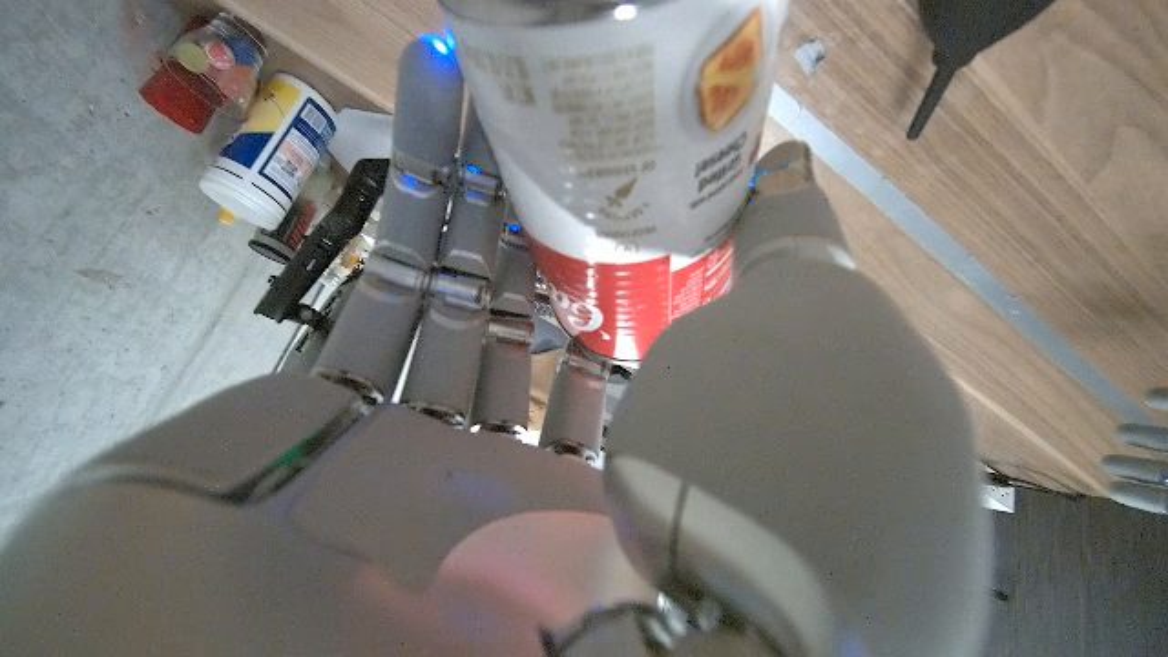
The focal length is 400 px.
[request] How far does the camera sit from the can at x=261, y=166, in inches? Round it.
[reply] The can at x=261, y=166 is at a depth of 24 in.
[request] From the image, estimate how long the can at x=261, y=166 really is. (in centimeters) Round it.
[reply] In the real world, the longest dimension of the can at x=261, y=166 is about 22 cm.
